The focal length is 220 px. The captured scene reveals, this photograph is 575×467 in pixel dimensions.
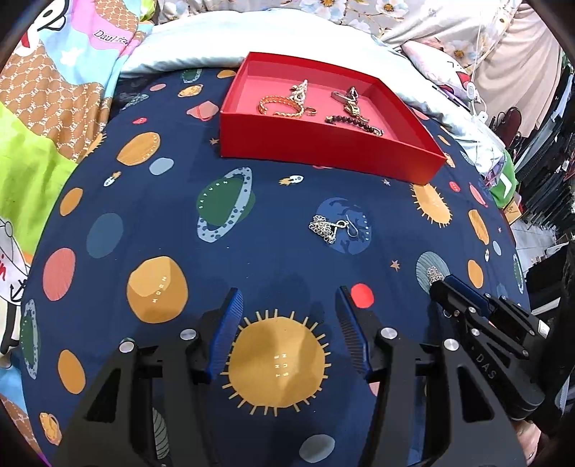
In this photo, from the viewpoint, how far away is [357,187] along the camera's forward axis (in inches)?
8.11

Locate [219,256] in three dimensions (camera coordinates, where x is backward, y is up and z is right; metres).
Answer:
(-0.149, -0.016, -0.048)

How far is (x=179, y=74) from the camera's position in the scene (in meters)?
0.291

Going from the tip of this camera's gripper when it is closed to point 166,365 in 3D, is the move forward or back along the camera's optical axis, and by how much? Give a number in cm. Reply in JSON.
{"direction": "back", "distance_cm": 7.2}

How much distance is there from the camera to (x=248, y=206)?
17.3cm

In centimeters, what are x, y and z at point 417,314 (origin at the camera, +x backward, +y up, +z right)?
(-15.3, -6.7, 10.8)

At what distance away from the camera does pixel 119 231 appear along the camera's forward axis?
5.50 inches

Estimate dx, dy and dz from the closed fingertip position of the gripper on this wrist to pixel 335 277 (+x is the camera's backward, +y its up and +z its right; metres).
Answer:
(-0.027, 0.003, 0.036)

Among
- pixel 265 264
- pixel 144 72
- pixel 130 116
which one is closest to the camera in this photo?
pixel 265 264

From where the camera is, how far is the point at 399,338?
0.226 ft

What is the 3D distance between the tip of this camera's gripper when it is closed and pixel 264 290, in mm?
20

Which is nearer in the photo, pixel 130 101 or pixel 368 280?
pixel 368 280

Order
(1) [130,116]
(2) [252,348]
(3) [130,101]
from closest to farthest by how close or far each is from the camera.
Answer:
(2) [252,348] < (1) [130,116] < (3) [130,101]

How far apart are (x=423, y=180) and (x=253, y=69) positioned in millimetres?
315

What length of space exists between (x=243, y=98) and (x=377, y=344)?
0.310 metres

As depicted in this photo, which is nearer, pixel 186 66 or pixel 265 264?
pixel 265 264

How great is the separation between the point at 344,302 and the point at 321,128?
5.52 inches

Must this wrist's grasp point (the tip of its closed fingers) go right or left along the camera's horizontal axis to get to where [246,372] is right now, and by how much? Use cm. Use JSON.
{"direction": "left", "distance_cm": 2.5}

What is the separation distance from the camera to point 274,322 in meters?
0.134

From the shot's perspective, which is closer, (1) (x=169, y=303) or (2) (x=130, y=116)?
(1) (x=169, y=303)

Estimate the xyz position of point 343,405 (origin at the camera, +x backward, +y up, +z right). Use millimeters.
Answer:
(-111, -114, 37)

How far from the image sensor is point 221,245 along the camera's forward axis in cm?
15.3

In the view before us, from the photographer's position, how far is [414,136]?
0.244 m

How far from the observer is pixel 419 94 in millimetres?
391

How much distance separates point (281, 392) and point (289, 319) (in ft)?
0.163

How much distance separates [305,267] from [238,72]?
0.230m

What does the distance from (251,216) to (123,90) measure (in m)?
0.452
